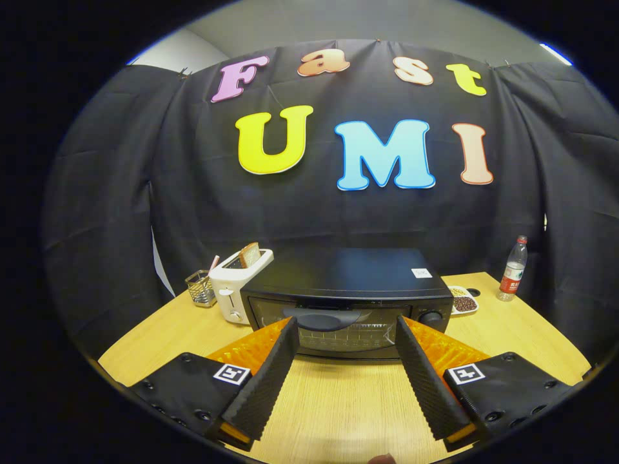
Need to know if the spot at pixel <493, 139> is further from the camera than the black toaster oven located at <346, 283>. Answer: yes
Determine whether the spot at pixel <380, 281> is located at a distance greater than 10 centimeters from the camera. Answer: yes
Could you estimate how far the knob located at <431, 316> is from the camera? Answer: 22.4 centimeters
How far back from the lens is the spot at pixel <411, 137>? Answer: 63.4 centimeters
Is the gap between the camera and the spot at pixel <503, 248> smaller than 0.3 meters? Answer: no
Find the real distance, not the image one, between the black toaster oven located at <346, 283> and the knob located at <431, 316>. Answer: 13.5 centimeters
